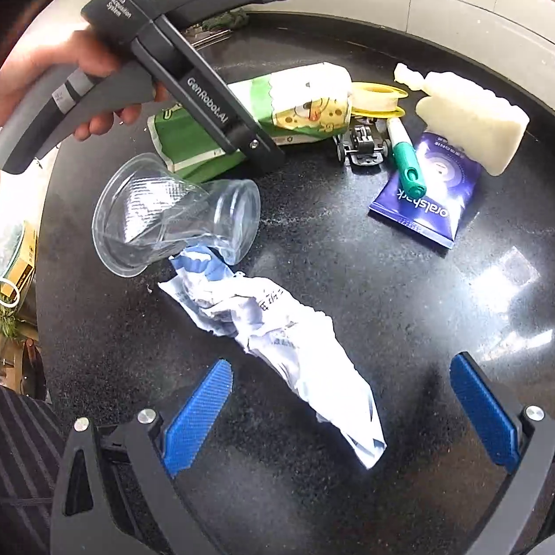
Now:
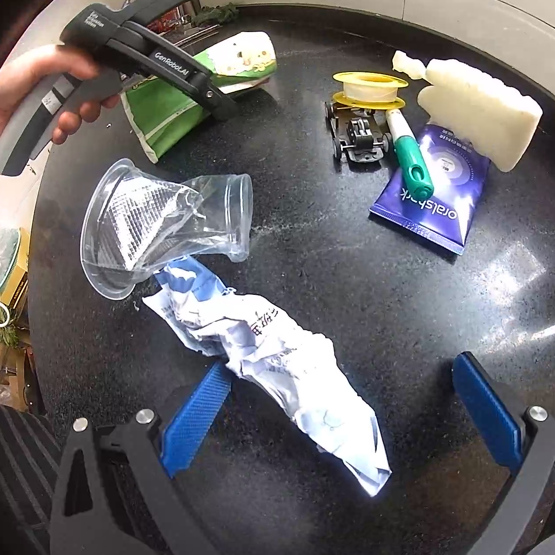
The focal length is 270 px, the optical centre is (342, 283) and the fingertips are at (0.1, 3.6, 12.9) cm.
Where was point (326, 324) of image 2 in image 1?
[327, 306]
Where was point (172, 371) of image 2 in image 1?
[181, 350]
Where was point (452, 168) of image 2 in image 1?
[445, 171]
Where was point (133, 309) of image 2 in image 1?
[146, 291]
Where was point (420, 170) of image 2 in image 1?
[415, 172]
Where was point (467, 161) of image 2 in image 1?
[460, 166]
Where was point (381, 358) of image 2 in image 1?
[376, 338]
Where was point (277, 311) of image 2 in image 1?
[282, 291]
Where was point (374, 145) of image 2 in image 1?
[375, 150]
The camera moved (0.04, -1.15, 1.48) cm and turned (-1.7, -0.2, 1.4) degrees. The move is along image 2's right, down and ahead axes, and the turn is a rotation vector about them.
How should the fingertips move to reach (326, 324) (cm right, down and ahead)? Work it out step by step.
Match in image 1: (327, 306)
Lens distortion: small
Without the rotation = (327, 306) rotated by (1.7, 0.2, -1.4) degrees = (328, 298)
Disparity in y = 298 - 324 = -26 px
Pixels from centre = 298 - 283 = 15 px
Depth = (focal length * move down - pixels from centre * move ahead) / disparity = (270 * (-1.15) - 15 * 1.48) / (-26) = (-310.5 - 22.2) / (-26) = -332.7 / (-26) = 12.8 cm
Right of the camera = (x - centre x) * depth / focal length = (326 - 342) * 12.8 / 270 = -0.8 cm
Down from the camera = (y - centre y) * depth / focal length = (324 - 283) * 12.8 / 270 = 1.9 cm
Offset = (right, down, depth) - fingertips = (-0.8, 1.9, 12.8) - (0.1, 3.6, 12.9) = (-0.9, -1.7, -0.1) cm
Would closing now pinch that exact spot? maybe
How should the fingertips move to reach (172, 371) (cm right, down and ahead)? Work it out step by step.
Match in image 1: (181, 350)
Lens distortion: too large to triangulate
Depth ≈ 11.8 cm
Right of the camera ≈ -9.1 cm
Down from the camera ≈ 4.7 cm
Offset = (right, down, depth) - fingertips = (-9.1, 4.7, 11.8) - (0.1, 3.6, 12.9) = (-9.2, 1.1, -1.1) cm
Would closing now pinch that exact spot? no
